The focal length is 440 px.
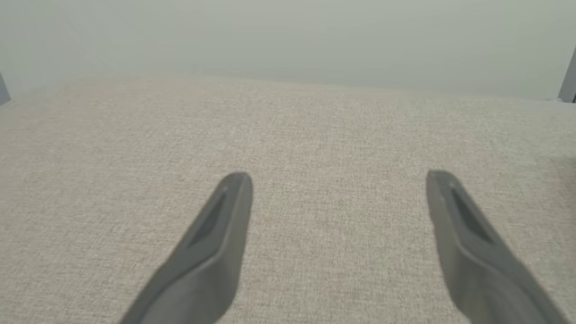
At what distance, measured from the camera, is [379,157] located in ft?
0.97

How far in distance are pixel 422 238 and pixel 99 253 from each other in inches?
6.60

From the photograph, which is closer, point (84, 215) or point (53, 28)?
point (84, 215)

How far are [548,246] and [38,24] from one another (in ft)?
2.53

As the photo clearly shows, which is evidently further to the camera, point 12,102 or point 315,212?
point 12,102

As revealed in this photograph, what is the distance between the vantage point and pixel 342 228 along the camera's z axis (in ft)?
0.79

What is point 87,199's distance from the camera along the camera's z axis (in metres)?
0.28

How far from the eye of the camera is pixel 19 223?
26.3 centimetres

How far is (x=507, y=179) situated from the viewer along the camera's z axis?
26.8 centimetres

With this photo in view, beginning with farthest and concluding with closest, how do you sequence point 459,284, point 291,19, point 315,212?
1. point 291,19
2. point 315,212
3. point 459,284

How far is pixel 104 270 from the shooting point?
0.23 meters

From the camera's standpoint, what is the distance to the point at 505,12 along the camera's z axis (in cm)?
59.9

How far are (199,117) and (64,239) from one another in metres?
0.14

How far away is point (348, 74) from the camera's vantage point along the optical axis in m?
0.69

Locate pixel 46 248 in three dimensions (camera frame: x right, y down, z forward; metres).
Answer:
(-0.123, 0.045, 0.244)

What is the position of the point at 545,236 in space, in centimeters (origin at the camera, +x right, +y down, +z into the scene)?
(14.2, 4.1, 22.6)

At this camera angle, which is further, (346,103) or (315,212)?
(346,103)

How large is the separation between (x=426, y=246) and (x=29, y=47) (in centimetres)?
75.0

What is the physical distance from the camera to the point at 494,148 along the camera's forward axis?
0.992ft

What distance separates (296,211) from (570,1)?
574 millimetres

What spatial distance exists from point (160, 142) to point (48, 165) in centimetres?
7.1

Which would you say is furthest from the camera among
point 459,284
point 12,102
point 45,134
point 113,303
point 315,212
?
point 12,102

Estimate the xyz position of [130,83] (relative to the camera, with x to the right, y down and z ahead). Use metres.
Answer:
(-0.145, -0.074, 0.434)
